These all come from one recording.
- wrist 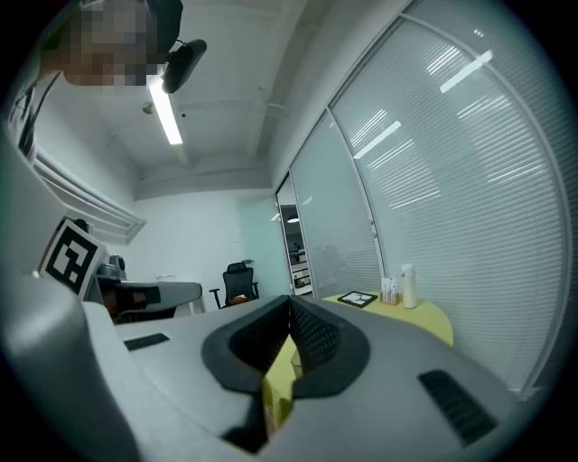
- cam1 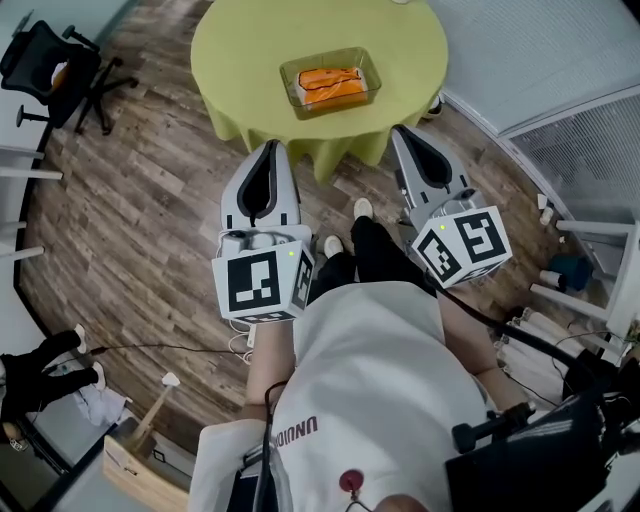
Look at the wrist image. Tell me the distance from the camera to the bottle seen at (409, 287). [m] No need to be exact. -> 0.4 m
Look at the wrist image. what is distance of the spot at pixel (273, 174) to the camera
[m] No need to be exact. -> 2.8 m
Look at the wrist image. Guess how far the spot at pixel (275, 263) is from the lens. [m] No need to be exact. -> 2.6 m
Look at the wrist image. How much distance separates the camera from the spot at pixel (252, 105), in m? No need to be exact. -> 1.8 m
